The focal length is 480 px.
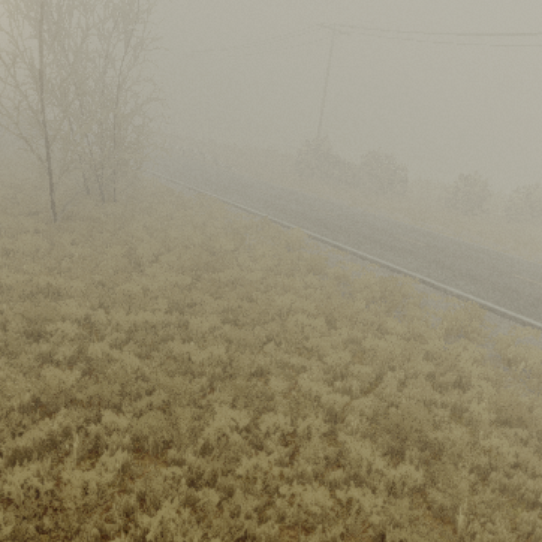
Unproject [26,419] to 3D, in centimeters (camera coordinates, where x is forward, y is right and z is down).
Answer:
(725, -346, 213)

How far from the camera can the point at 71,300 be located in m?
11.3

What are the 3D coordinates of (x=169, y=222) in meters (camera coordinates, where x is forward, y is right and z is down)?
(19.51, -3.90, -1.93)

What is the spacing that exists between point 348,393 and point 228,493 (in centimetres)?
334

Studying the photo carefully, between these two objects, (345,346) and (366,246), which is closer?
(345,346)

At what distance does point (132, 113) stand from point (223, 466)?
18.9 meters

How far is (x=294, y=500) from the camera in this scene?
6011mm

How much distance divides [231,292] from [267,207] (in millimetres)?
13191

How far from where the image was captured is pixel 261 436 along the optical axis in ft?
24.1

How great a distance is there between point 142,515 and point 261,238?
1375 cm

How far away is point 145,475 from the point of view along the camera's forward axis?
21.2 feet

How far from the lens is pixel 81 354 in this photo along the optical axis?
930cm

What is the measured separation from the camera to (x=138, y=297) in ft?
36.9

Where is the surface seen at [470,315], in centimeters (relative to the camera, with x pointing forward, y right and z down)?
(1238, 540, 118)

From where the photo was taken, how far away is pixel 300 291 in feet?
44.8

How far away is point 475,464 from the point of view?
6847mm

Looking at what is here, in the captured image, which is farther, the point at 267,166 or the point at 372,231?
the point at 267,166

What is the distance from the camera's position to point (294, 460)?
23.2 ft

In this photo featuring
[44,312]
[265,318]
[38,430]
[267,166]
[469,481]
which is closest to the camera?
[469,481]

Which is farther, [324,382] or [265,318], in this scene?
[265,318]

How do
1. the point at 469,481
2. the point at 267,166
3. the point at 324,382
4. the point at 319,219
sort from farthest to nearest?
the point at 267,166 > the point at 319,219 > the point at 324,382 > the point at 469,481

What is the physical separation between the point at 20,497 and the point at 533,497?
6.68 metres

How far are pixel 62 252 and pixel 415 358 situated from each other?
10656 millimetres
